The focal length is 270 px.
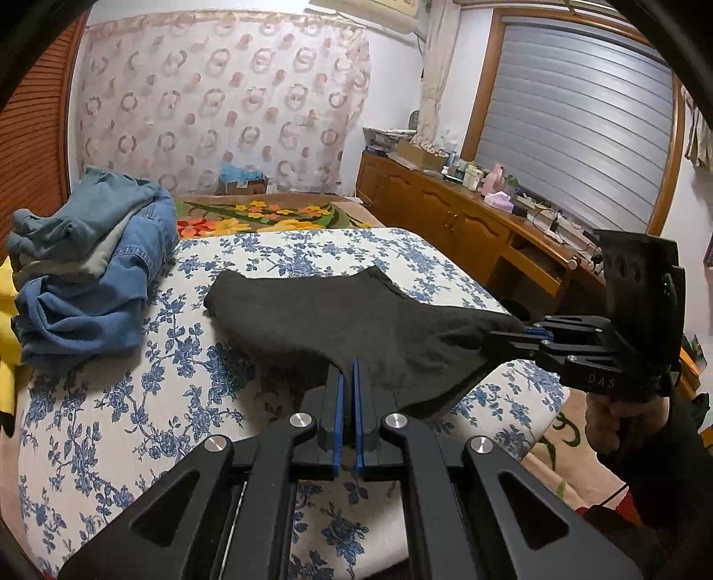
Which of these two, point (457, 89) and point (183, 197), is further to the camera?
point (457, 89)

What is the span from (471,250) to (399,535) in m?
1.515

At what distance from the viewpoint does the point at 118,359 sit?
7.83 inches

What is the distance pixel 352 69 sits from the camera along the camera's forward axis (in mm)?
1611

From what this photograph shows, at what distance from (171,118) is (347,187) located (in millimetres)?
1589

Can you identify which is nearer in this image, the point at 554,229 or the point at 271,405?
the point at 271,405

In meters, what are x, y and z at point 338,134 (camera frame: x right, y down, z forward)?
(-0.090, -1.336, 1.932)

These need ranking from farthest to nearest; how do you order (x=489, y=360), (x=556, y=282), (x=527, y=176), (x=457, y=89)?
(x=457, y=89), (x=527, y=176), (x=556, y=282), (x=489, y=360)

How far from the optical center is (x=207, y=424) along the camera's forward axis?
186mm

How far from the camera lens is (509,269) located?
4.512 feet

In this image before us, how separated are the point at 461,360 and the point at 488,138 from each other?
2.087 m

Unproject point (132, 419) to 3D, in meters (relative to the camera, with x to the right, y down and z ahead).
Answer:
(-0.182, 0.099, 0.162)

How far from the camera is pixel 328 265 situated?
0.406 metres

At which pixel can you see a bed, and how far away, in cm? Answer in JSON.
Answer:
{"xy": [134, 446], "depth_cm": 14.5}

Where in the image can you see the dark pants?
(339, 321)

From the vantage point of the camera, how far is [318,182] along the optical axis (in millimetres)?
2126

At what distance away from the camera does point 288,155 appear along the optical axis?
1.889 m

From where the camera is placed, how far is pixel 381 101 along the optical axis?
188.9 centimetres

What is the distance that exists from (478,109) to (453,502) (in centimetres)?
224.8
